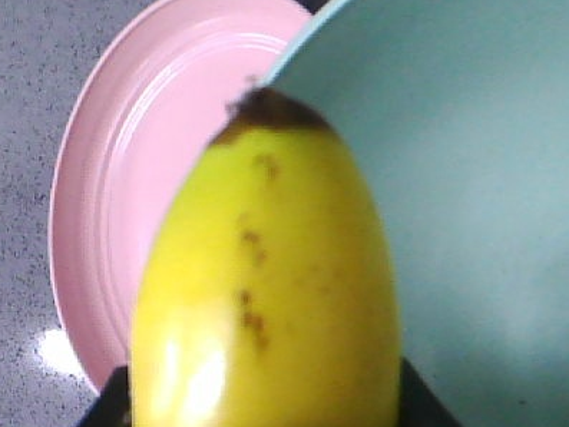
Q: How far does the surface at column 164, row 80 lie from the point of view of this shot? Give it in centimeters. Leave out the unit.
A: 34.5
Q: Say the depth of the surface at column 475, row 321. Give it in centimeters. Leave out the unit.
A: 22.3
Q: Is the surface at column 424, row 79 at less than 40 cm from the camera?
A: yes
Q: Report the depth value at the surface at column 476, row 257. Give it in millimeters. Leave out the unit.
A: 222
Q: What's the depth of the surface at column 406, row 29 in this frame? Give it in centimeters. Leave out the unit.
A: 17.6
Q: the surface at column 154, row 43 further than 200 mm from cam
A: yes
